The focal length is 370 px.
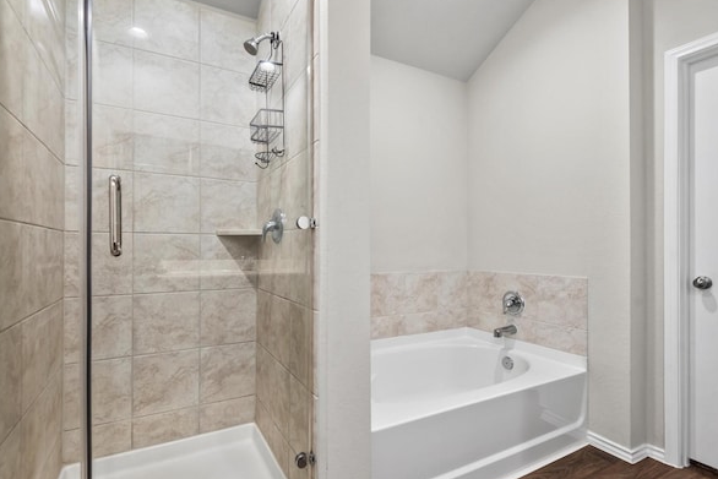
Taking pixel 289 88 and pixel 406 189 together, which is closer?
pixel 289 88

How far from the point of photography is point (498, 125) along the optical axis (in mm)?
2586

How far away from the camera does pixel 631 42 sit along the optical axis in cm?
187

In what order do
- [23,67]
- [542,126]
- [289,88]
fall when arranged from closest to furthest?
[23,67] < [289,88] < [542,126]

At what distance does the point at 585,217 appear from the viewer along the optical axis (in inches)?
80.9

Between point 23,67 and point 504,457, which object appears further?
point 504,457

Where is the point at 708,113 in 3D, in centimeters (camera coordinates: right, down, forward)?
(161, -58, 175)

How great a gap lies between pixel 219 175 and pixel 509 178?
6.05 feet

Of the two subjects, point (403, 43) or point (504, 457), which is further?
point (403, 43)

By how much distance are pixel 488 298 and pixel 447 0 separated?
194 centimetres

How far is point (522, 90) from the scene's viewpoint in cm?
242

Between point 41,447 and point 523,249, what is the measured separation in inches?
98.4

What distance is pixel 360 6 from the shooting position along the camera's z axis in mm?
1248

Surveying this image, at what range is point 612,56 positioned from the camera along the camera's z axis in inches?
76.2

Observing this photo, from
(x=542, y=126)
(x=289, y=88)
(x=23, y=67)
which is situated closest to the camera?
(x=23, y=67)

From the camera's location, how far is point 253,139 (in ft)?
5.48

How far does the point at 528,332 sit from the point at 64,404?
235 centimetres

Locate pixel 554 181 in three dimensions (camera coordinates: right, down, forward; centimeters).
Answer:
(115, -34, 222)

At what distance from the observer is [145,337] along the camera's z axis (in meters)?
1.57

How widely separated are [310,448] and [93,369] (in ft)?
2.95

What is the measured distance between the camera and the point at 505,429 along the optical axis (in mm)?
1685

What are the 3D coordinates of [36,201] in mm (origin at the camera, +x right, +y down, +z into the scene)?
(-1006, -118, 1122)

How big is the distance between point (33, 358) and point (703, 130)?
283cm
